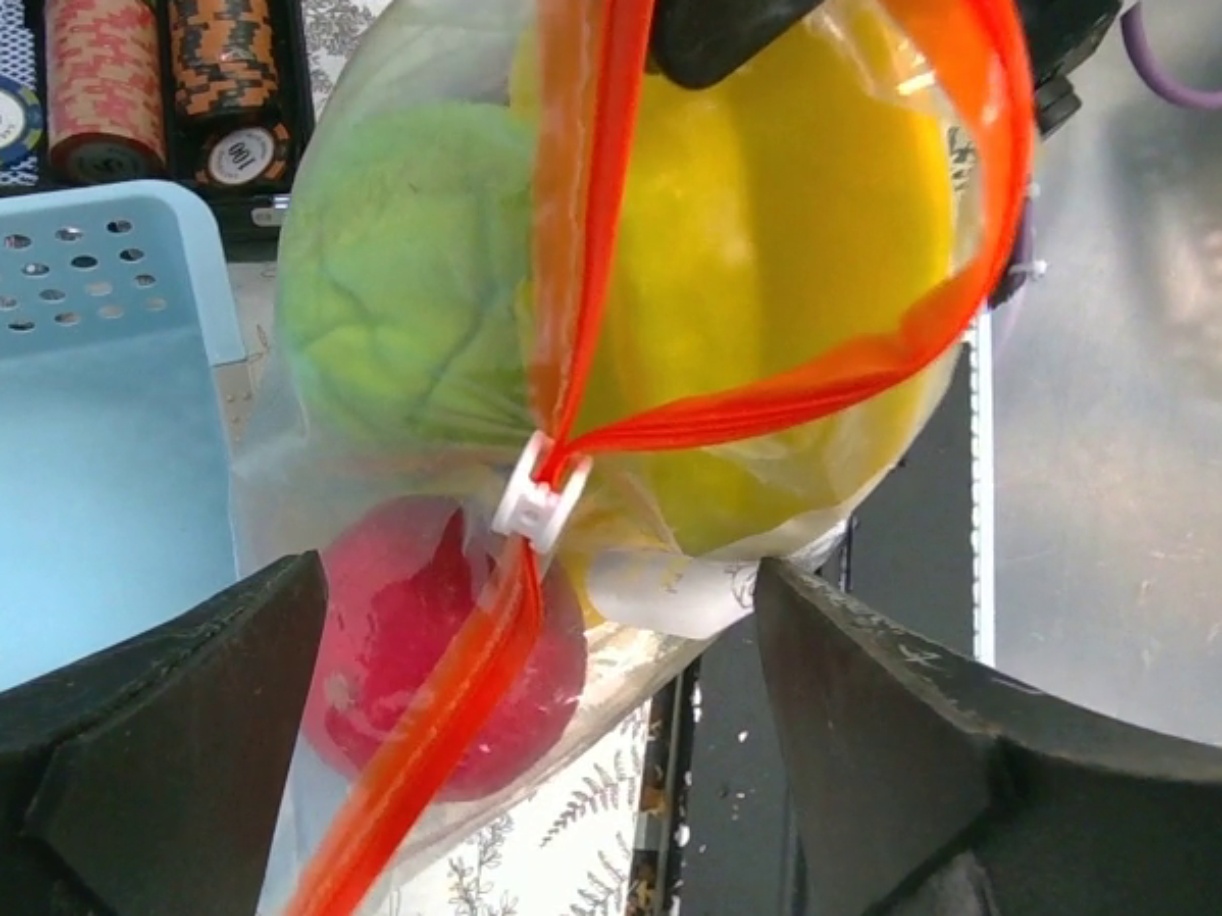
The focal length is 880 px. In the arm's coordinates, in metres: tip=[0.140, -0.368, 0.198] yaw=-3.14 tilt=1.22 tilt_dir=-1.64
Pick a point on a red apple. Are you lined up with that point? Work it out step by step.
Red apple: at (409, 566)
Going straight down, the gripper lands at: (536, 578)
Error right in the image: about -0.021 m
Error up in the image: about 0.003 m
Image right, in the arm's axes = (cos(yaw), sin(yaw)) = (cos(-3.14), sin(-3.14)) = (-1.000, -0.002)
Image up, in the arm's axes = (-sin(yaw), cos(yaw)) = (0.002, -1.000)
Move = error right * image right + error up * image up = -0.021 * (-1.000, -0.002) + 0.003 * (0.002, -1.000) = (0.021, -0.003) m
Goal = tip + move = (0.140, -0.368) + (0.021, -0.003) = (0.161, -0.371) m
Length of the move = sqrt(0.021^2 + (-0.003)^2) = 0.021 m
Lined up (within 0.02 m)? 0.021 >= 0.02, so no
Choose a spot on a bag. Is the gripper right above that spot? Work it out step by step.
Bag: at (637, 284)
Going straight down, the gripper lands at: (536, 578)
Error right in the image: about 0.003 m
Error up in the image: about 0.026 m
Image right, in the arm's axes = (cos(yaw), sin(yaw)) = (cos(-3.14), sin(-3.14)) = (-1.000, -0.002)
Image up, in the arm's axes = (-sin(yaw), cos(yaw)) = (0.002, -1.000)
Move = error right * image right + error up * image up = 0.003 * (-1.000, -0.002) + 0.026 * (0.002, -1.000) = (-0.003, -0.026) m
Goal = tip + move = (0.140, -0.368) + (-0.003, -0.026) = (0.137, -0.394) m
Length of the move = sqrt((-0.003)^2 + (-0.026)^2) = 0.026 m
Lined up (within 0.02 m)? 0.026 >= 0.02, so no
